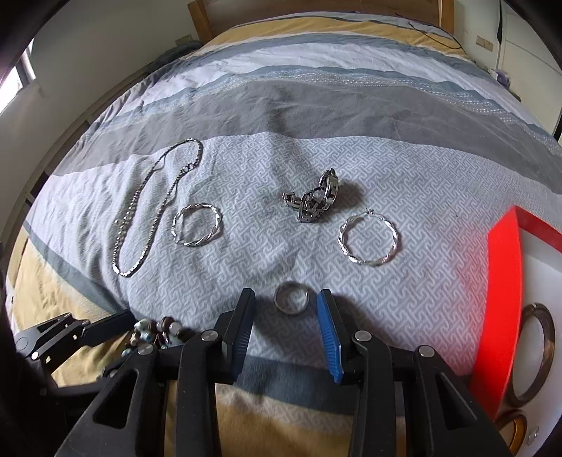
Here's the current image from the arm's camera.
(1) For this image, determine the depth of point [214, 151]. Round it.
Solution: approx. 0.20 m
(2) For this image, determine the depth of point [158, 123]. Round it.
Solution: approx. 0.30 m
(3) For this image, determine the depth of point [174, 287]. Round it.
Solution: approx. 0.13 m
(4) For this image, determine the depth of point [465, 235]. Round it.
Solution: approx. 0.11 m
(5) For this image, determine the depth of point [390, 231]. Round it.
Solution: approx. 0.13 m
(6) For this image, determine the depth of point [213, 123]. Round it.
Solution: approx. 0.23 m
